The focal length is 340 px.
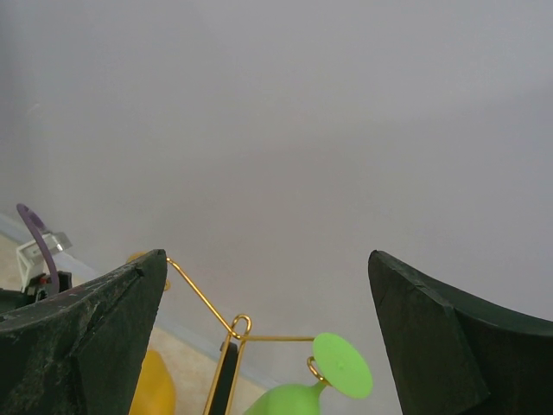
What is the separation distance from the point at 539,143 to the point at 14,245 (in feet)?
2.78

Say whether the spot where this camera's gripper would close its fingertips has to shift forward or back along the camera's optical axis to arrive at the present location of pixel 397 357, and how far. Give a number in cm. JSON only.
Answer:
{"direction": "back", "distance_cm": 3.2}

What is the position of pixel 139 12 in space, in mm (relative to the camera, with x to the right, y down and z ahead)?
(-191, -276, 467)

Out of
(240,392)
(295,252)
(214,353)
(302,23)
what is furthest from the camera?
(214,353)

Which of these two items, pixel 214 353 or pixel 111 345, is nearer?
pixel 111 345

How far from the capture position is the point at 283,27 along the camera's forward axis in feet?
1.42

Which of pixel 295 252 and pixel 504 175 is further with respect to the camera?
pixel 295 252

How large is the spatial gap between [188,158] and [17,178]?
34.8 centimetres

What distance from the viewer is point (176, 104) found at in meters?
0.50

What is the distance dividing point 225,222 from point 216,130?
148 mm

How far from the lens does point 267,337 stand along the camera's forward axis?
0.61 metres

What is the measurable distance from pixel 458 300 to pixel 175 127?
1.624 feet

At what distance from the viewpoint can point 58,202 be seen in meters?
0.61

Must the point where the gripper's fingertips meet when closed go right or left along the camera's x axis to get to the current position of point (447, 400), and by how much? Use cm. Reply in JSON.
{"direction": "right", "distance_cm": 4.7}

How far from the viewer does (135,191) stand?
0.57m

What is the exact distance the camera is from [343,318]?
0.57 m

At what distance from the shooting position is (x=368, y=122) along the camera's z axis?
453 mm

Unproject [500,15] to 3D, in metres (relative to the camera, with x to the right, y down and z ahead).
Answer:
(0.253, -0.220, 0.378)

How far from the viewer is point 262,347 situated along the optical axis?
0.63 m

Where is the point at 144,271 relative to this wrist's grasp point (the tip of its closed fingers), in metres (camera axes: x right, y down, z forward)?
(-0.045, 0.002, -0.025)

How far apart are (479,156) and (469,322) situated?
0.43m

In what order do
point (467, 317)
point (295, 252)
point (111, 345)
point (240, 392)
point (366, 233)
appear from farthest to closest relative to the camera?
point (240, 392), point (295, 252), point (366, 233), point (111, 345), point (467, 317)

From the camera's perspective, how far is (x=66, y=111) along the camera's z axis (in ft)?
1.79

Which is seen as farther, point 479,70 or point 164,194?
point 164,194

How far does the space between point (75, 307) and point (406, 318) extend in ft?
0.32

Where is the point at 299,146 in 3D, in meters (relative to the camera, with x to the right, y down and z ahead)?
(0.033, -0.091, 0.487)

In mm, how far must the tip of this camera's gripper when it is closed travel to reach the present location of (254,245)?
413
